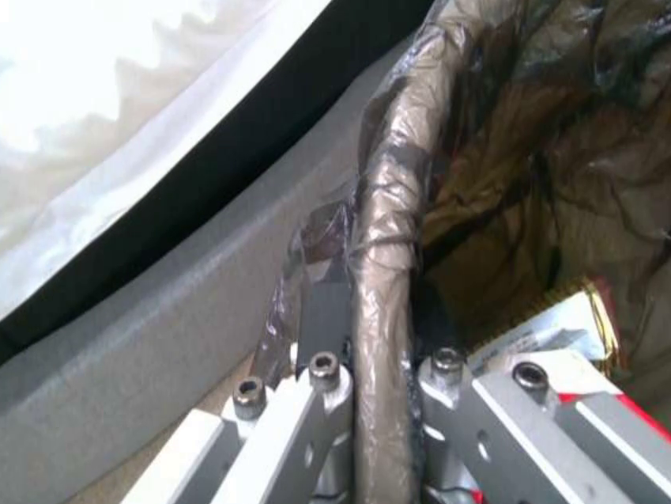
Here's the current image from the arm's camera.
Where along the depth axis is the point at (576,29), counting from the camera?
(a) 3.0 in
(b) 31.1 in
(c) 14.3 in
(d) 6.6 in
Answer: (d)
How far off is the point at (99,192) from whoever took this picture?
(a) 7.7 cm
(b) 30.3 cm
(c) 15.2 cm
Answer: (b)
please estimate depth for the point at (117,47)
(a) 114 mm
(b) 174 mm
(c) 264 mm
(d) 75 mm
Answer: (c)
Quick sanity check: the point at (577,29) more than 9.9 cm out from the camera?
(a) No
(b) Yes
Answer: (b)
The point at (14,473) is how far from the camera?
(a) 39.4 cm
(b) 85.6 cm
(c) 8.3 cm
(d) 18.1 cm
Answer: (a)
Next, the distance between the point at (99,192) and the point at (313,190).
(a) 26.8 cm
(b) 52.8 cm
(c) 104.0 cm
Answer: (a)
